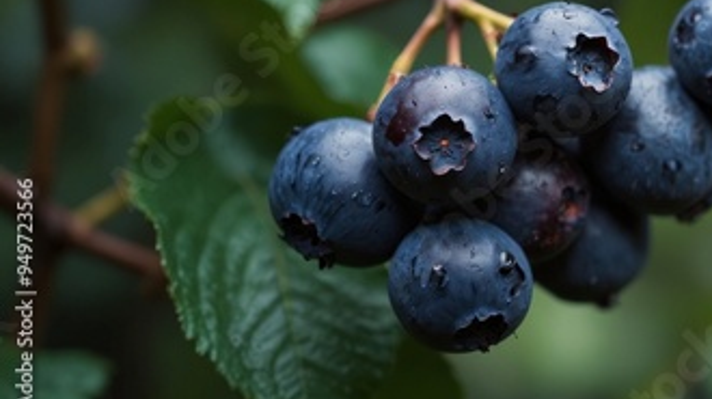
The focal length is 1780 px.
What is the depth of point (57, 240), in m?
0.210
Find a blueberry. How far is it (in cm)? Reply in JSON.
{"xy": [661, 149], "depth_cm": 16.9}
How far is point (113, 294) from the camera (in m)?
0.288
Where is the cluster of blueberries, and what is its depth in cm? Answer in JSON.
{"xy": [587, 141], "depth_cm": 17.3}
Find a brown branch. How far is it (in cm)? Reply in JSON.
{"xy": [48, 76], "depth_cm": 21.6}
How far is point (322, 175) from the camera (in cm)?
16.2
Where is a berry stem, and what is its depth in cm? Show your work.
Pixel: (411, 52)
Edge pixels: (367, 117), (443, 5)
Apparent size = sqrt((443 - 367)^2 + (117 - 5)^2) = 135 px
True size: about 1.3 cm
Depth = focal length * true size / apparent size = 1780 * 1.3 / 135 = 17.1 cm
